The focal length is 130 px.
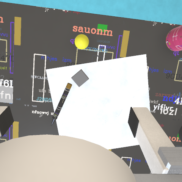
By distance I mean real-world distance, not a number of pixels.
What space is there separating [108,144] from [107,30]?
0.360 m

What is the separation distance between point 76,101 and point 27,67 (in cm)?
17.8

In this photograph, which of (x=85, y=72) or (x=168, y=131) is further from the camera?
(x=168, y=131)

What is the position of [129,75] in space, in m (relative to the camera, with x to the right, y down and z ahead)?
(0.117, -0.048, 0.418)

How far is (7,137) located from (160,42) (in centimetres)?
56.2

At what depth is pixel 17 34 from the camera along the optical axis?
14.86 inches

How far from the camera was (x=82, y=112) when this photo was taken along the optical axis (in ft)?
1.410

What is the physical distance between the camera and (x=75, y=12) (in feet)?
1.239

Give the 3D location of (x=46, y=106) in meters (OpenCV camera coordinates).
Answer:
(-0.139, 0.050, 0.419)

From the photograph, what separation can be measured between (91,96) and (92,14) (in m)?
0.237

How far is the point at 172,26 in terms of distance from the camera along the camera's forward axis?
0.402 meters

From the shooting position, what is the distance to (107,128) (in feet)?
1.459

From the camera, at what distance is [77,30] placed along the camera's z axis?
1.267ft

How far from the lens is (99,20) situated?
0.386m

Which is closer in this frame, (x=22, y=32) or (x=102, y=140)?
(x=22, y=32)

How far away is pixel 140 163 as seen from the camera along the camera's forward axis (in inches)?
18.73
